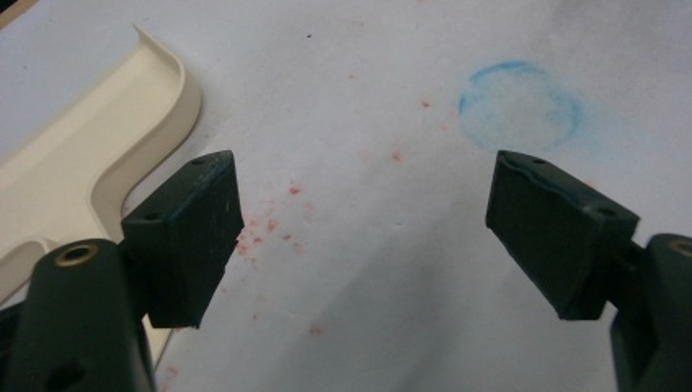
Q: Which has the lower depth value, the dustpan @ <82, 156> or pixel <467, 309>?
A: pixel <467, 309>
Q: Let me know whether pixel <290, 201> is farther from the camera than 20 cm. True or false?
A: false
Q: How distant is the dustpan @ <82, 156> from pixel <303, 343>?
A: approx. 17.0 cm
